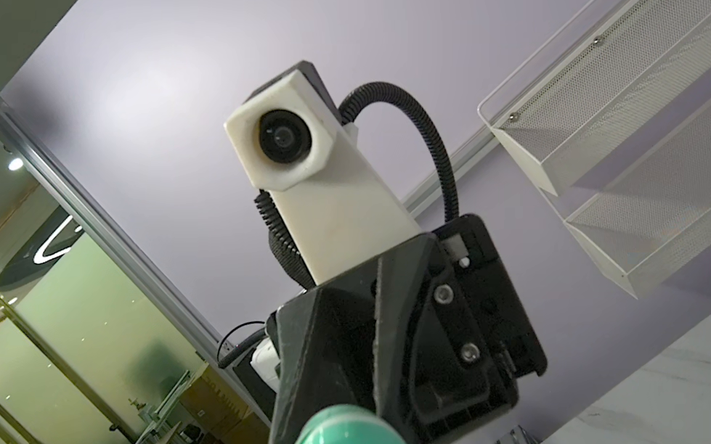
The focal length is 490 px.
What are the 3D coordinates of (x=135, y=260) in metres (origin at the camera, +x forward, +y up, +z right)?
(0.771, -0.058, -0.349)

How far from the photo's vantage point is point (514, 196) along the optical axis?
725 mm

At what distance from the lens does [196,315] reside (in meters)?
0.798

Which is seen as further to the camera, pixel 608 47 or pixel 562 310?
pixel 562 310

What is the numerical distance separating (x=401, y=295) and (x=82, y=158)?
2.478 ft

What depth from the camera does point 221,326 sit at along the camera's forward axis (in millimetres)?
803

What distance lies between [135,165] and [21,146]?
0.548ft

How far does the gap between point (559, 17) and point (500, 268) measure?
0.609 meters

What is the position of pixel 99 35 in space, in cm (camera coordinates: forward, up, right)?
(72.2, 25.4, -37.6)

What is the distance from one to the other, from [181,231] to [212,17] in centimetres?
30.4

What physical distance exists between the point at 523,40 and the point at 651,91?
0.626 ft

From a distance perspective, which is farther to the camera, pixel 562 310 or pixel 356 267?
pixel 562 310

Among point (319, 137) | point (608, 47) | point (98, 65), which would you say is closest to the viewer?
point (319, 137)

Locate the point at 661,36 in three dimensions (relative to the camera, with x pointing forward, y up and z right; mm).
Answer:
(658, 229, 407)

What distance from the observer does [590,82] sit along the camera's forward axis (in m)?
0.676

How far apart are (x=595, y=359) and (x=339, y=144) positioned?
0.723 metres

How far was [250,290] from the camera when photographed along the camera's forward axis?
0.788 m

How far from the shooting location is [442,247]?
184mm

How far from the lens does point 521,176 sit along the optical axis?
2.357ft

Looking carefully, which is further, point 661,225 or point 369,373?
point 661,225

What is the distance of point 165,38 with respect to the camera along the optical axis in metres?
0.717

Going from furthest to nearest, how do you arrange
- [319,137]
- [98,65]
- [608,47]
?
[98,65], [608,47], [319,137]

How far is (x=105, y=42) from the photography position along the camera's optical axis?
72.3 centimetres
